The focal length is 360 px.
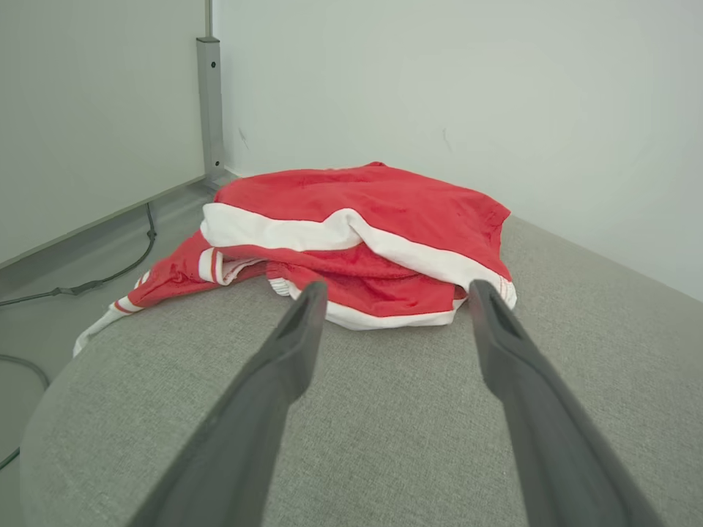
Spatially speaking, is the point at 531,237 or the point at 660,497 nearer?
the point at 660,497

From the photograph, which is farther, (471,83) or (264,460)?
(471,83)

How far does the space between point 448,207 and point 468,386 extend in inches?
5.73

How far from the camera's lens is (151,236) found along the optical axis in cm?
84.3

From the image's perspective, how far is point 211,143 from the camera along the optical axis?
84.6 centimetres

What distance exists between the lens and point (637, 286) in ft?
1.140

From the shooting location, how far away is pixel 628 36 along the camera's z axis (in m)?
0.416

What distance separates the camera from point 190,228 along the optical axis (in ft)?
2.902

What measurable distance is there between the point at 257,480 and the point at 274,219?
0.753ft

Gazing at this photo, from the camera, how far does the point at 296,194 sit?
30.9 cm

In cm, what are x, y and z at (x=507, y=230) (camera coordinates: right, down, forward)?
(17.6, -3.7, 39.0)

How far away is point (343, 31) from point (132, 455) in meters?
0.652

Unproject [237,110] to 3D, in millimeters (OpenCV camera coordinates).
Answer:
(-252, -340, 814)

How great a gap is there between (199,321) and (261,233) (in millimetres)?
77

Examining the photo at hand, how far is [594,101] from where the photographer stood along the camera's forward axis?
0.472 meters

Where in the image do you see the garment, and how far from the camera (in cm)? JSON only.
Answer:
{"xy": [358, 234], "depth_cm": 27.1}

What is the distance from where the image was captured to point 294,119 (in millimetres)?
751

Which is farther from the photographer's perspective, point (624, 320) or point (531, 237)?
point (531, 237)
